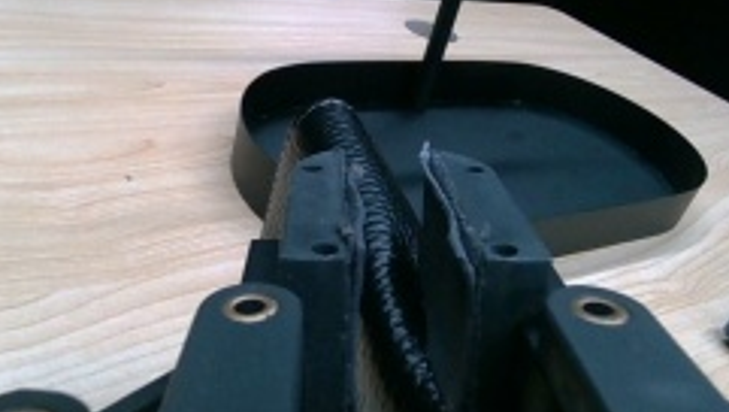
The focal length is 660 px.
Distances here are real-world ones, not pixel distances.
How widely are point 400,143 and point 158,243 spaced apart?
0.17 m

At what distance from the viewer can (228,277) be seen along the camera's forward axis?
0.26 metres

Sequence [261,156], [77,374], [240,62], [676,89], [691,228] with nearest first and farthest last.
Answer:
[77,374]
[261,156]
[691,228]
[240,62]
[676,89]

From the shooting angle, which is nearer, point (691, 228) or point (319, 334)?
point (319, 334)

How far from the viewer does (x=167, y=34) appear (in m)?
0.43

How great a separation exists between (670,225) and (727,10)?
1.02 m

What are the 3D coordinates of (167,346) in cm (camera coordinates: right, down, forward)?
(-6.8, 4.8, 22.4)

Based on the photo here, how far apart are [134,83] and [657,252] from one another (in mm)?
304

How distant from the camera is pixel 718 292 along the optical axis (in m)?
0.35

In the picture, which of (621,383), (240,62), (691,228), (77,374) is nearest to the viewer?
(621,383)

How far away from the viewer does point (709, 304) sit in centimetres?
33.6

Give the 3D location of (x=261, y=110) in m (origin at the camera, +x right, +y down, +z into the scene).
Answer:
(-0.056, -0.052, 0.352)

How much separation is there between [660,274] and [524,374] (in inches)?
11.81

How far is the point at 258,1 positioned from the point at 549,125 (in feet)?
0.83

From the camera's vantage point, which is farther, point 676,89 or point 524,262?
point 676,89

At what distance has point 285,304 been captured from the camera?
0.07 metres

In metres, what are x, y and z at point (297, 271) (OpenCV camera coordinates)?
(-0.008, 0.008, 0.078)

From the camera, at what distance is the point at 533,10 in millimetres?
741

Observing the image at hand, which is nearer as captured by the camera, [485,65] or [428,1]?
[485,65]

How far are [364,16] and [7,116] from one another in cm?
33.7

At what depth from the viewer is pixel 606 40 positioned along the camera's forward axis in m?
0.71

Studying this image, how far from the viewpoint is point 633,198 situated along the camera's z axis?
405 mm

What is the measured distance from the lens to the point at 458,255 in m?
0.08
